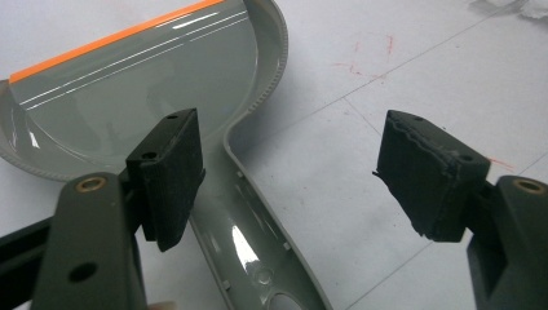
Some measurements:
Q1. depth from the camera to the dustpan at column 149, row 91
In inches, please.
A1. ~7.3 inches.

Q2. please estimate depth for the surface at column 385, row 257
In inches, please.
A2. ~5.1 inches.

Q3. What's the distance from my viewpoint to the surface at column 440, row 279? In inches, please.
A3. ~4.9 inches.

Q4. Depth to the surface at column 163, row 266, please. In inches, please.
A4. ~5.2 inches.

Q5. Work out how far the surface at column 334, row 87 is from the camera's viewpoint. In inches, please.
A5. ~7.2 inches.

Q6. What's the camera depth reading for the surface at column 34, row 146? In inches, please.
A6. ~6.5 inches.

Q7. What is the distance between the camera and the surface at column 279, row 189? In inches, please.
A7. ~5.9 inches.

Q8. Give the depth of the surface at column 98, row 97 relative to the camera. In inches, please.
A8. ~7.2 inches.

